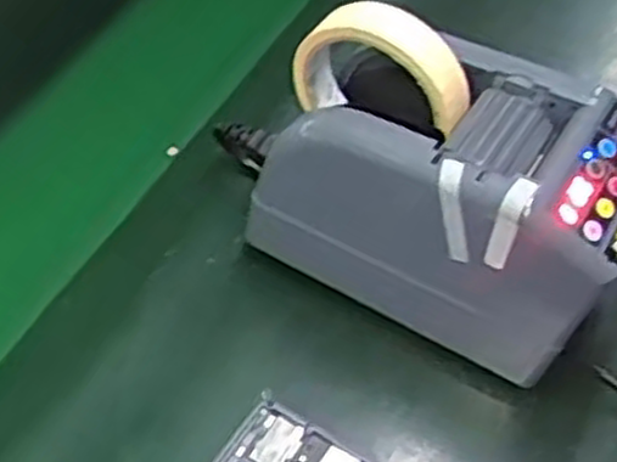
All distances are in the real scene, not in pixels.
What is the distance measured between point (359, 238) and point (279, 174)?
5.7cm

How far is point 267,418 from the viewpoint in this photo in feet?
1.60

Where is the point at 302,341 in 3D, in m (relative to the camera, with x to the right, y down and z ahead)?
(-0.004, 0.065, 0.546)

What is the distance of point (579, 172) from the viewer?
1.480 feet

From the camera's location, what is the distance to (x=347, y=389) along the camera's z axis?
0.53 m

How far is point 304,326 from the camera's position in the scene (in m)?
0.55

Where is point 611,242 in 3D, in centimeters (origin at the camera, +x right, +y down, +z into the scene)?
(14.6, 0.6, 43.8)

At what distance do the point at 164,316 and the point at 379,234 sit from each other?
0.15 m

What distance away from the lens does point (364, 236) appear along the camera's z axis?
0.51 m

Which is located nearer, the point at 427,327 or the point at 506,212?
the point at 506,212

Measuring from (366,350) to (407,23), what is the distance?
191 mm

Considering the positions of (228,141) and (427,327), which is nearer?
(427,327)

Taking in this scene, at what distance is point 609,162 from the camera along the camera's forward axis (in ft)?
1.51

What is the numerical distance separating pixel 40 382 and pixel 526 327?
0.907 feet

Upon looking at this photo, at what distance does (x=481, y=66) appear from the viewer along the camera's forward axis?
0.50 metres

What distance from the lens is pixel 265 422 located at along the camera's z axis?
1.599 ft

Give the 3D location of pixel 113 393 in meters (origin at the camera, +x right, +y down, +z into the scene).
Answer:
(-0.113, 0.094, 0.535)

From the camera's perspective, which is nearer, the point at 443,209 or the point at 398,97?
the point at 443,209

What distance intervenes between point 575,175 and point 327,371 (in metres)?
0.18

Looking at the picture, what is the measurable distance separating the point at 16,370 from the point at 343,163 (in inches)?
8.90

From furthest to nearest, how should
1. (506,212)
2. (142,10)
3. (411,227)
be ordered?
(142,10) > (411,227) > (506,212)

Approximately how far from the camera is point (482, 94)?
494mm

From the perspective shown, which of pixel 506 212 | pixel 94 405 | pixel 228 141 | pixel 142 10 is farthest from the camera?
pixel 142 10
